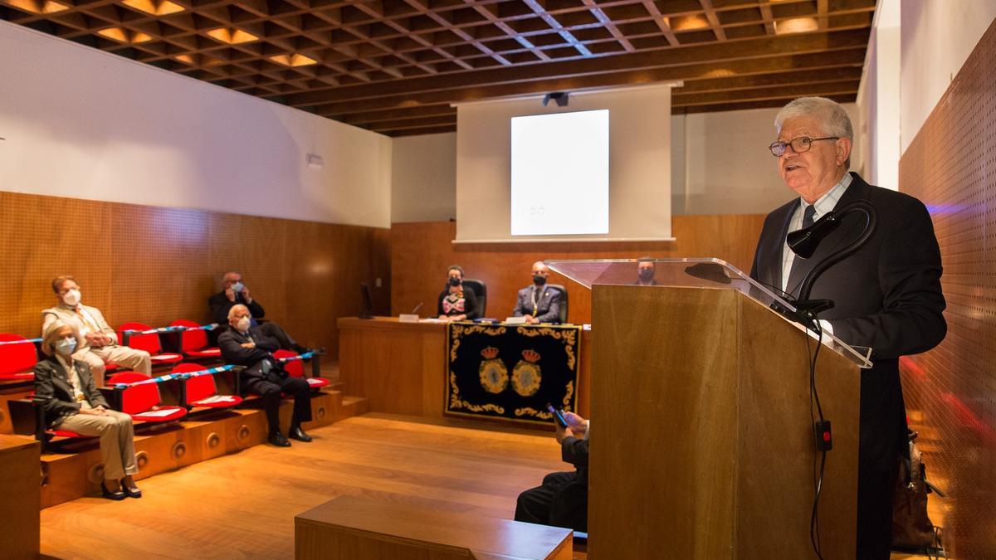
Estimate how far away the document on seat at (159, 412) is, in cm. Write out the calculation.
Edges: (139, 414), (179, 409)
Actual size ≈ 27.3 cm
Size in the image = √((179 - 139)² + (414 - 409)²) = 40 px
Focal length ≈ 710 px
Distance from the camera = focal length × actual size / size in the image = 710 × 27.3 / 40 = 484.6 cm
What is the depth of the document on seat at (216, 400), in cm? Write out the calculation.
Edges: (199, 400), (239, 400)
Actual size ≈ 30.2 cm
Size in the image = 239 - 199 = 40 px
Distance from the camera = focal length × actual size / size in the image = 710 × 30.2 / 40 = 536.0 cm
